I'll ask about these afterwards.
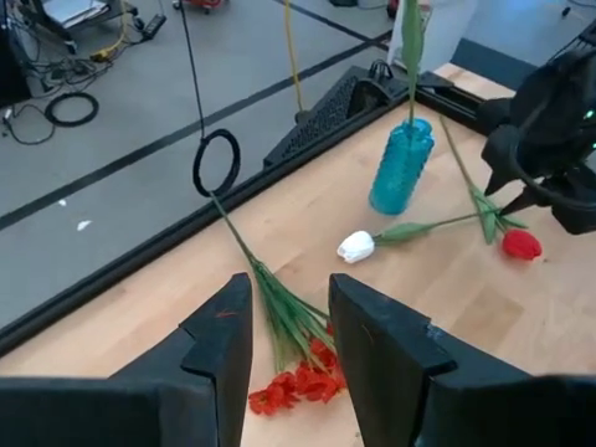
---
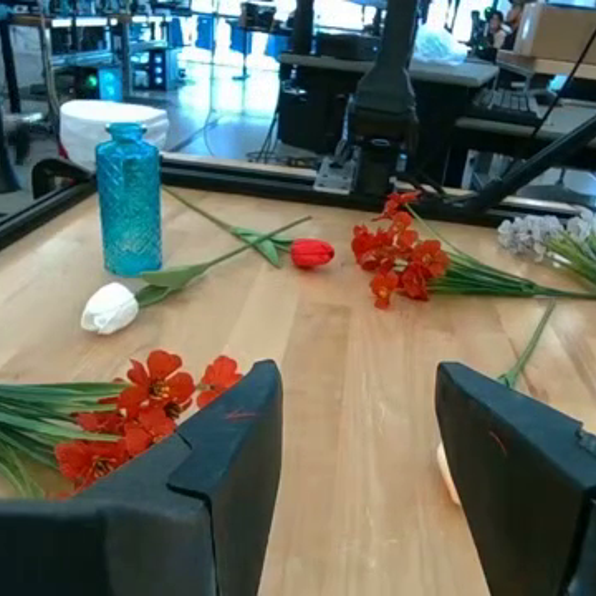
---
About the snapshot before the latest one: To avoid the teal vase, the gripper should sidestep left.
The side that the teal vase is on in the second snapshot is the left.
